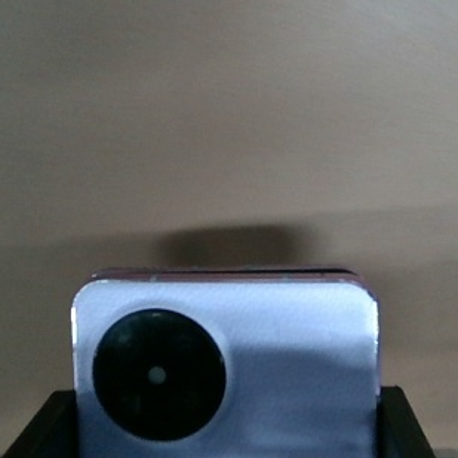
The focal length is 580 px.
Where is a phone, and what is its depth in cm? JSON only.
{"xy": [227, 383], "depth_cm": 13.0}
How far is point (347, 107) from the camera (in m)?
0.163
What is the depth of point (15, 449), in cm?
12.1
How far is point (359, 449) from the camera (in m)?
0.131
